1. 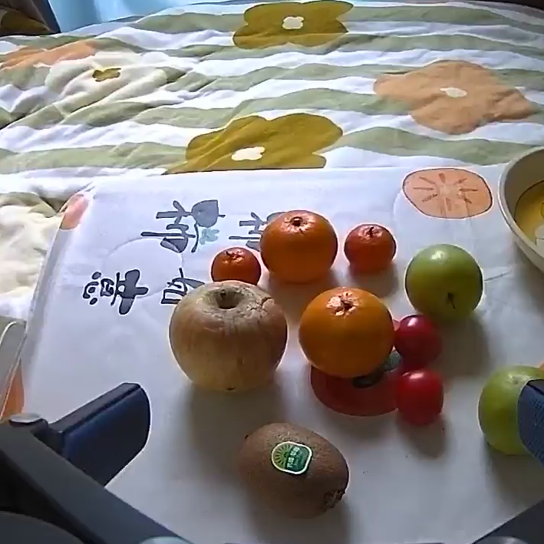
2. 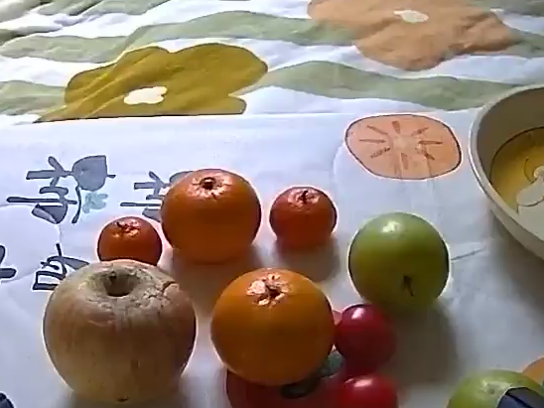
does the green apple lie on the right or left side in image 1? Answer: right
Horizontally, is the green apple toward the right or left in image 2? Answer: right
